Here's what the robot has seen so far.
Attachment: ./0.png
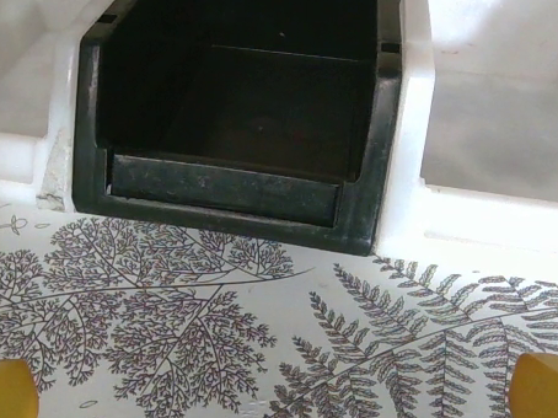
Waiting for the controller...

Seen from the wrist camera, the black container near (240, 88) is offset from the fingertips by 1.6 centimetres to the left.
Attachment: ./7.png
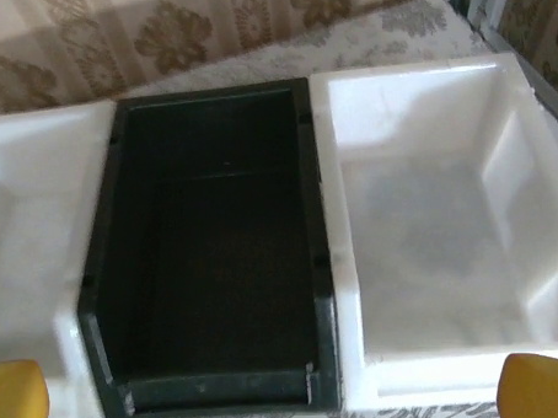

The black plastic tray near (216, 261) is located 22.4 centimetres from the end effector's fingertips.
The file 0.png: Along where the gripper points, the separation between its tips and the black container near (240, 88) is 22.1 centimetres.
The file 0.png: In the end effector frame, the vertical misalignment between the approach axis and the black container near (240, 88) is 0.9 centimetres up.
